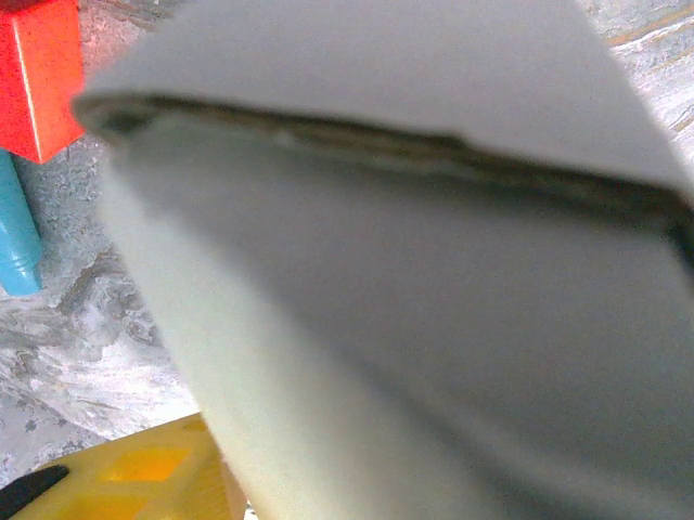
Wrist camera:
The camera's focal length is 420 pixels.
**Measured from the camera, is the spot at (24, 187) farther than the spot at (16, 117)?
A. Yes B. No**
A

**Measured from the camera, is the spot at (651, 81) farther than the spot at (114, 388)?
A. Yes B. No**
B

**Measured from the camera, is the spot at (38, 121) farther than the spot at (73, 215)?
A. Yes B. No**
B

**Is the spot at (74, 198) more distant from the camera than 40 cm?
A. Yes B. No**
B

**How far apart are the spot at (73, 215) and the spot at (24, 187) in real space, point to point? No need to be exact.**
3 cm

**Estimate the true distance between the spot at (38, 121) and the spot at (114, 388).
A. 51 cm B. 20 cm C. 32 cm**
C

